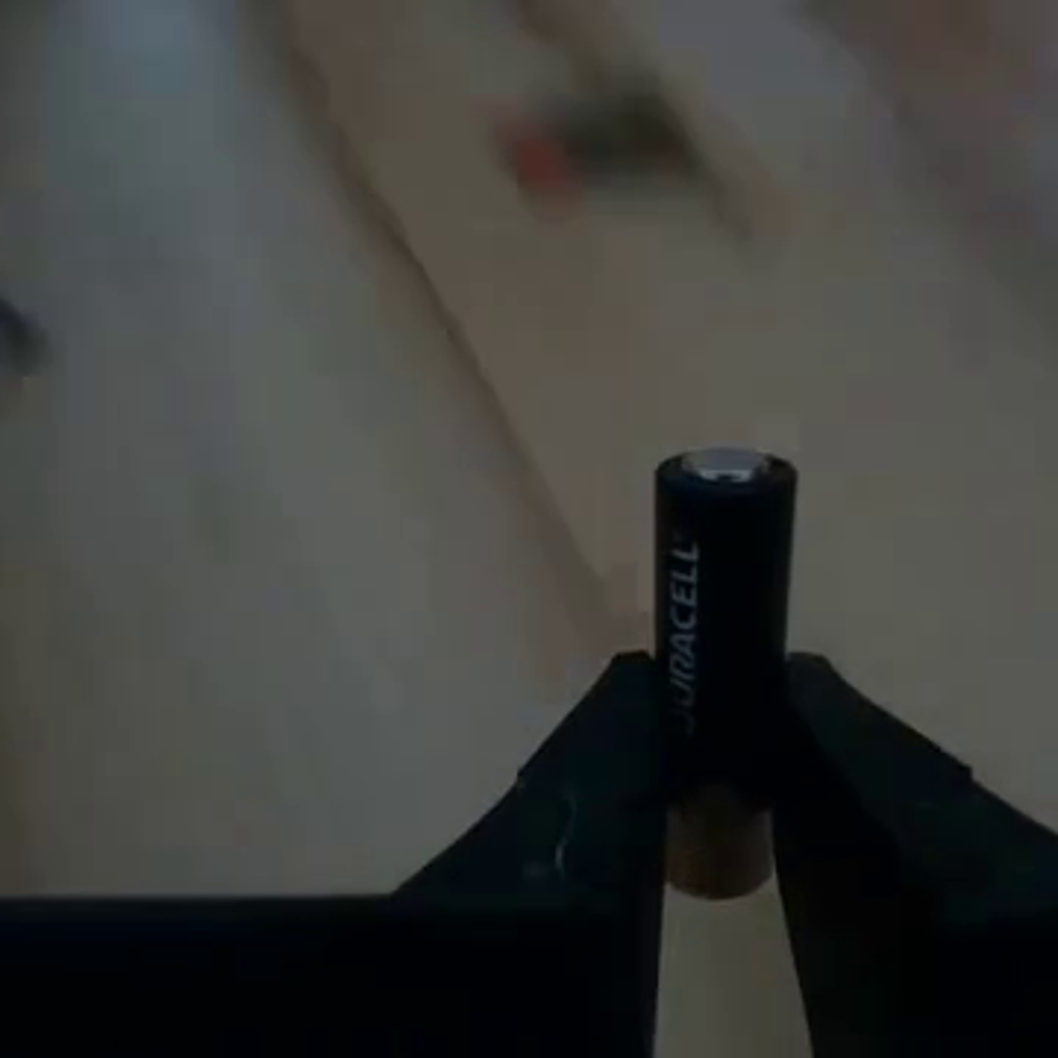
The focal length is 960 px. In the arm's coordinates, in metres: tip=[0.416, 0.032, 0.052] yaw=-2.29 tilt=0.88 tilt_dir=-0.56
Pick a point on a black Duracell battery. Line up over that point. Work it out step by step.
Black Duracell battery: pixel (721, 636)
Going straight down, the gripper lands at: (712, 694)
Gap right in the image ≈ 0.002 m
Gap up in the image ≈ -0.001 m
Image right, in the arm's axes = (cos(yaw), sin(yaw)) = (cos(-2.29), sin(-2.29)) = (-0.659, -0.752)
Image up, in the arm's axes = (-sin(yaw), cos(yaw)) = (0.752, -0.659)
Move = gap right · image right + gap up · image up = 0.002 · (-0.659, -0.752) + (-0.001) · (0.752, -0.659) = (-0.002, -0.001) m
Target = tip + move = (0.416, 0.032) + (-0.002, -0.001) = (0.414, 0.031) m
Length of the move = √((-0.002)² + (-0.001)²) = 0.002 m
Lined up to begin with (within 0.02 m)? 0.002 < 0.02, so yes
